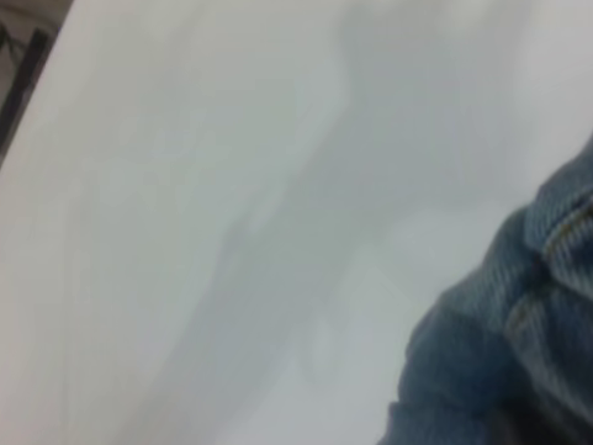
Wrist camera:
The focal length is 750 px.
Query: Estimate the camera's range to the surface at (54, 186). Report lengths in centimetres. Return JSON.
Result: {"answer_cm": 61.5}
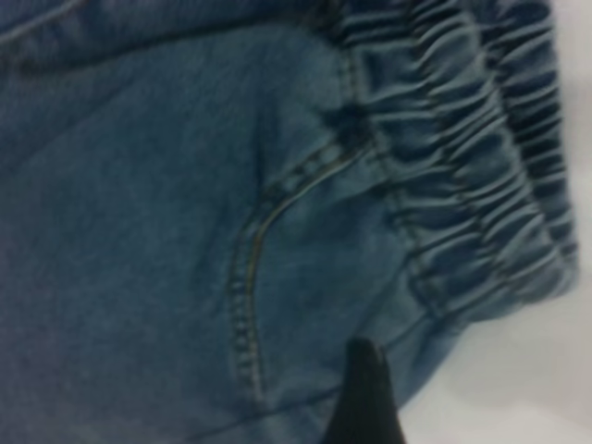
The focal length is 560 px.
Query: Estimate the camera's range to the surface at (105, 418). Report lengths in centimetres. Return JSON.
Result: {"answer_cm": 24.6}
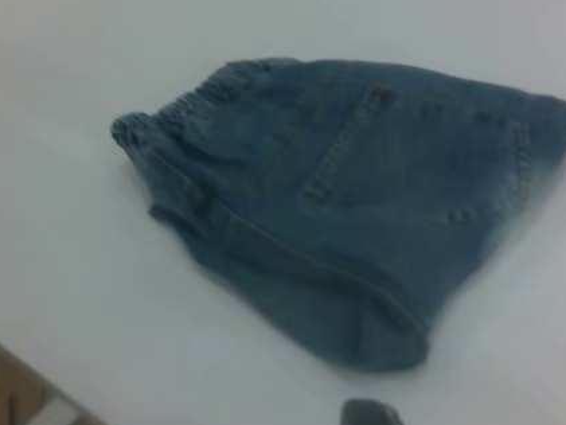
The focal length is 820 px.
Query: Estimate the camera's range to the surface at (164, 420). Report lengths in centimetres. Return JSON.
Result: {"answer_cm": 49.3}
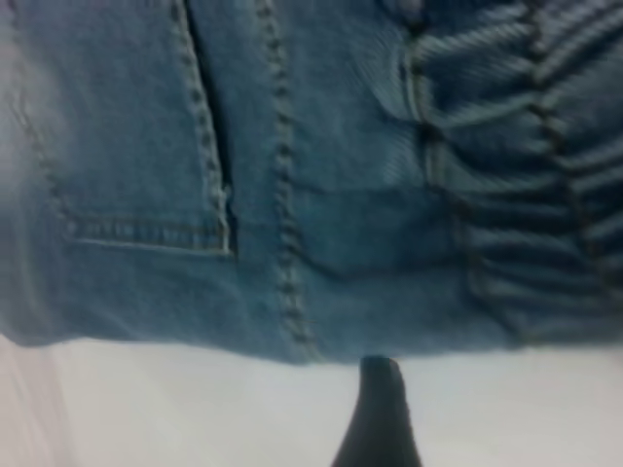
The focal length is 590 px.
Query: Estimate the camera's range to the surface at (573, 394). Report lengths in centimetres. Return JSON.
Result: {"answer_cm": 17.4}
